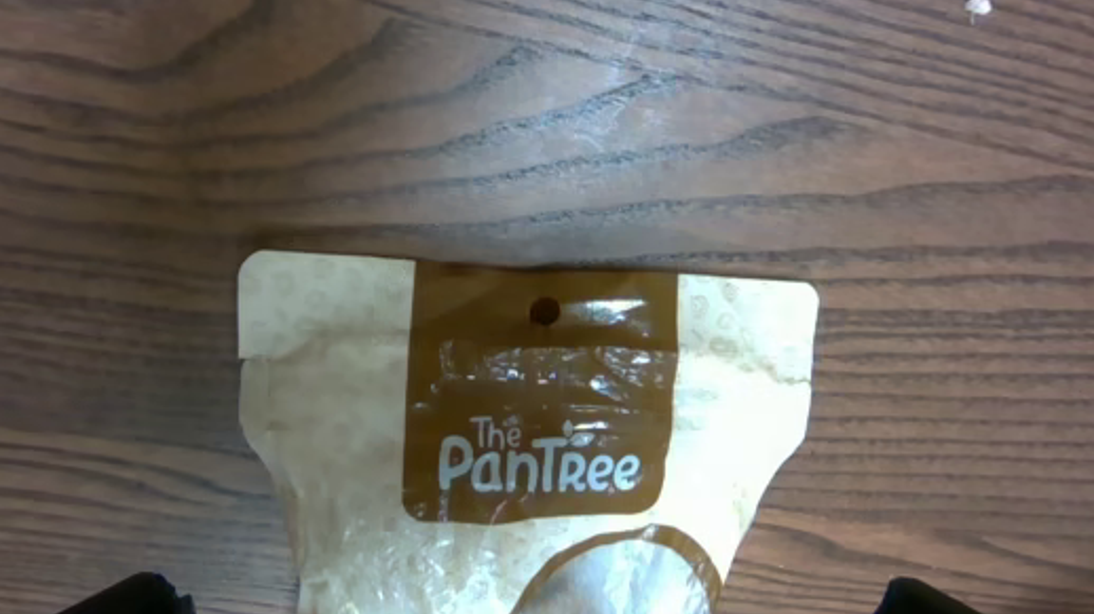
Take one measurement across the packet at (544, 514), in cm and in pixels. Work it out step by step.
Real size ~ 13.4 cm
Edge pixels: (284, 500), (748, 525)
Size in pixels = sqrt((748 - 284)**2 + (525 - 500)**2) = 465 px
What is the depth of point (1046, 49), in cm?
18.4
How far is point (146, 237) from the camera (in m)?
0.175
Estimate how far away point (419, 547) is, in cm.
17.6
